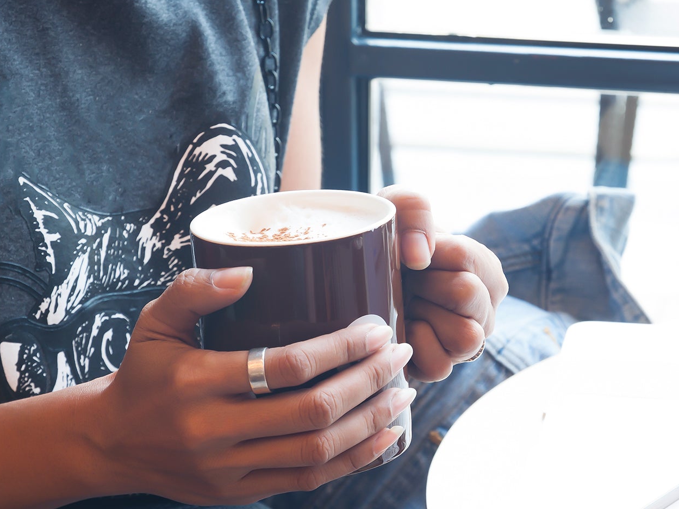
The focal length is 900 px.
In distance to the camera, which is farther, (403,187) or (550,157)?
(550,157)

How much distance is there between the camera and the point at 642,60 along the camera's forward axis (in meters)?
1.43

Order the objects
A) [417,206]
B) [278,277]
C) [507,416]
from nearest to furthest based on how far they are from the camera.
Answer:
[278,277] → [417,206] → [507,416]

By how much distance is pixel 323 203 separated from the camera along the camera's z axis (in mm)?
597

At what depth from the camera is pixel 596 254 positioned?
1.39 m

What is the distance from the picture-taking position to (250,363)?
0.52m

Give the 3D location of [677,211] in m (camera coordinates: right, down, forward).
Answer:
(0.59, -0.08, 1.59)

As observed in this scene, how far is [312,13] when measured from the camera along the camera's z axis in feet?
3.29

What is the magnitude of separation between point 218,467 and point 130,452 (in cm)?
7

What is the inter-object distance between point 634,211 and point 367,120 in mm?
494

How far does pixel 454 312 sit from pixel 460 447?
14 cm

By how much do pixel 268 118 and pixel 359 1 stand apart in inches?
28.0

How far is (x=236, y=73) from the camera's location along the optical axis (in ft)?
2.93

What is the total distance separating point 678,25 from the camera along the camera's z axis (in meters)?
1.47

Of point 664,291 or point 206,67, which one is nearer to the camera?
point 206,67

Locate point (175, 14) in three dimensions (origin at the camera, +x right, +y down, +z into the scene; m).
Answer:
(-0.16, -0.23, 0.85)

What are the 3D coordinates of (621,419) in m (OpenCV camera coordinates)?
(0.21, 0.12, 0.69)

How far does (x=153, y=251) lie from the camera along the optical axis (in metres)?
0.84

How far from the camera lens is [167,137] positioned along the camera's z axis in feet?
2.76

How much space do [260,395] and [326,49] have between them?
1.15 m

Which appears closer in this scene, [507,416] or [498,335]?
[507,416]

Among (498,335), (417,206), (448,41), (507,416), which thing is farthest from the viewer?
(448,41)

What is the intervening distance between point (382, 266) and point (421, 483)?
2.33 feet
